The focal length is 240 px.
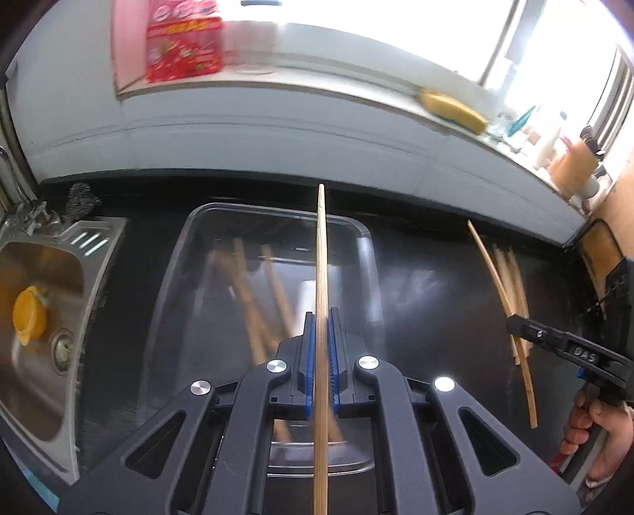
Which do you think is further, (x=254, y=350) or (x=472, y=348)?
(x=472, y=348)

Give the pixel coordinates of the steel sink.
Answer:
(47, 317)

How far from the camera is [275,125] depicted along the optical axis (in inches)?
10.63

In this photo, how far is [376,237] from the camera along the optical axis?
1.179 ft

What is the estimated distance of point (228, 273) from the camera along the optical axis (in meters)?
0.279

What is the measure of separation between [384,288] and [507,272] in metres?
0.300

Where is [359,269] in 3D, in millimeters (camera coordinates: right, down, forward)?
(48, 10, 271)

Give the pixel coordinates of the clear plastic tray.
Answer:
(366, 246)

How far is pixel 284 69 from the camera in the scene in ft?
0.839

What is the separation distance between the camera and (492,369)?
10.56 inches

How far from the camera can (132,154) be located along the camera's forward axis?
0.878 ft

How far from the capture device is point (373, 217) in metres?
0.383

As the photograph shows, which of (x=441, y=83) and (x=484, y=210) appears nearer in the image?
(x=441, y=83)

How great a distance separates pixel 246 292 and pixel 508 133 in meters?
0.523

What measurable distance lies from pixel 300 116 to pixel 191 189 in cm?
19.5

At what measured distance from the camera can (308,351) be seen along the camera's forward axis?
9.4cm

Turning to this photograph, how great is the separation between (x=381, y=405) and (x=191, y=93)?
336 mm

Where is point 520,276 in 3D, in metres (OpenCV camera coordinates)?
(0.436, 0.034, 0.389)

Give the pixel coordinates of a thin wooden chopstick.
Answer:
(322, 277)

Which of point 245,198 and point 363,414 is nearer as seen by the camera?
point 363,414
